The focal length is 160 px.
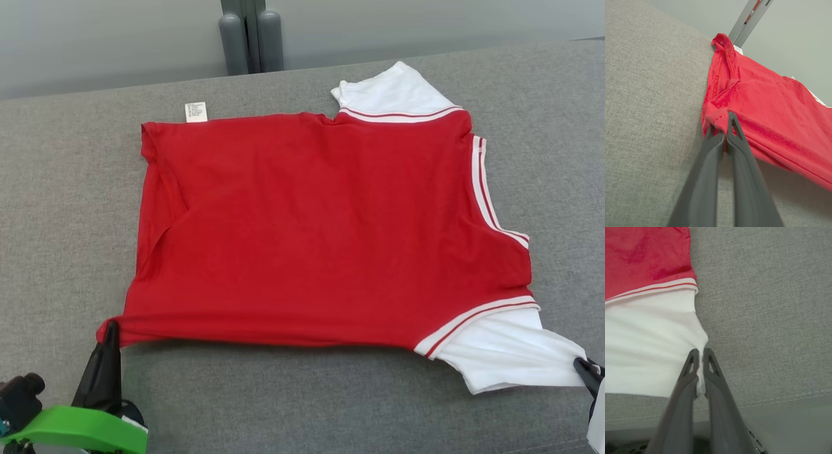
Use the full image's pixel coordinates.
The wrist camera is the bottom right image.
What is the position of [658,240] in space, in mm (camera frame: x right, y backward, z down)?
(-63, -156, -107)

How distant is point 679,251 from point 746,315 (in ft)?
0.320

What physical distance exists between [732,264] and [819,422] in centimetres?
18.9

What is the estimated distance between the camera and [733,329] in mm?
159

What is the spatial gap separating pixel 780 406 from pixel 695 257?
177 millimetres

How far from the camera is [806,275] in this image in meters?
0.164

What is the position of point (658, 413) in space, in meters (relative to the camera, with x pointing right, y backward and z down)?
(-0.065, -0.161, 0.080)

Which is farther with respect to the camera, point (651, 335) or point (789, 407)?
point (789, 407)

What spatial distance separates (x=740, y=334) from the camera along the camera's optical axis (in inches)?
6.27

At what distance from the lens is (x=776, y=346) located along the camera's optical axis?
159 mm

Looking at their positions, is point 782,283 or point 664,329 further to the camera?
point 782,283

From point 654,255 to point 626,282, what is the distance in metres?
0.042

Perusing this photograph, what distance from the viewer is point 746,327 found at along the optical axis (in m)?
0.160

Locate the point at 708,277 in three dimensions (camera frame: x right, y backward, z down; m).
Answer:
(-0.010, -0.162, -0.065)

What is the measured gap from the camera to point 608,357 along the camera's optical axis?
134mm

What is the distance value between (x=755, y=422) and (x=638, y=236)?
0.235m

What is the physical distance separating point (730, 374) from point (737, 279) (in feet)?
0.317

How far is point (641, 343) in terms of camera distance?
13.6cm

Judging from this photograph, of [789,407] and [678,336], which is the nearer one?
[678,336]

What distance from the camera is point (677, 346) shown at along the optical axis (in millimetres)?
134

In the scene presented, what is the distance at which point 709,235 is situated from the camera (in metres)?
0.167
